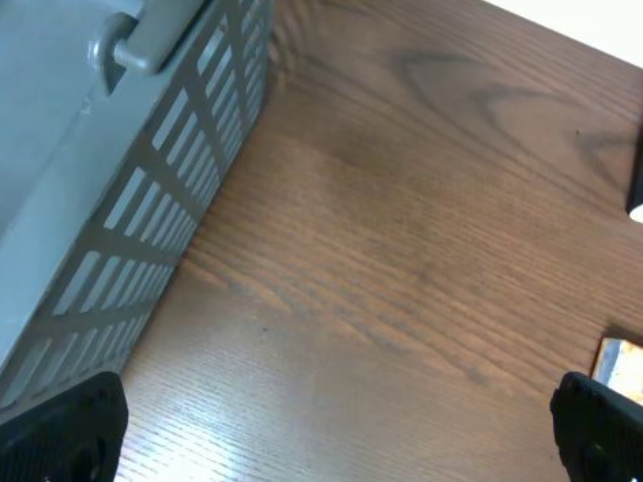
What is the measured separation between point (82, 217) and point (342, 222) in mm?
270

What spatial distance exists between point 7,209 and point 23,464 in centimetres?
34.9

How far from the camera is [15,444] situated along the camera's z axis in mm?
70

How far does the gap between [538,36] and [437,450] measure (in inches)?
15.90

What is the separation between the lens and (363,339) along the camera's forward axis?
0.378 meters

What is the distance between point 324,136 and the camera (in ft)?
1.319

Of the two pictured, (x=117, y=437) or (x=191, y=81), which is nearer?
(x=117, y=437)

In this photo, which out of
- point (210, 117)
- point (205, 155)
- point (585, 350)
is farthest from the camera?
point (585, 350)

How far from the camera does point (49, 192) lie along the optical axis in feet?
0.448

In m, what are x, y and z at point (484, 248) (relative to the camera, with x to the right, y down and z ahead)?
(0.148, 0.007, 0.396)

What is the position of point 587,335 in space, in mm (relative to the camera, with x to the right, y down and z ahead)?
(242, 86, 390)

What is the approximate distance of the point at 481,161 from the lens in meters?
0.408

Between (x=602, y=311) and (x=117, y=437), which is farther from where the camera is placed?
(x=602, y=311)

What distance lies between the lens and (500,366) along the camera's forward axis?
1.252 feet

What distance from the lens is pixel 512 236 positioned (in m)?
0.400

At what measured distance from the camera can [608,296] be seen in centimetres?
39.7

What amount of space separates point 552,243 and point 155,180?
35.4 centimetres

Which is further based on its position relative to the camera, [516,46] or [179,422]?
[516,46]

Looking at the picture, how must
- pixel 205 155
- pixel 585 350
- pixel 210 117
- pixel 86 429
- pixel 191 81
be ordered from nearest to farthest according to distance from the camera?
pixel 86 429 → pixel 191 81 → pixel 210 117 → pixel 205 155 → pixel 585 350

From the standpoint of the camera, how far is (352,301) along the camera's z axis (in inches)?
15.04

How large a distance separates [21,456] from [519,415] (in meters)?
0.395

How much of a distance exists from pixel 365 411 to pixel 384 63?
1.037 ft

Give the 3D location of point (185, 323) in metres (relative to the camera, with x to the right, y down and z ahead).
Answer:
(-0.112, 0.069, 0.371)
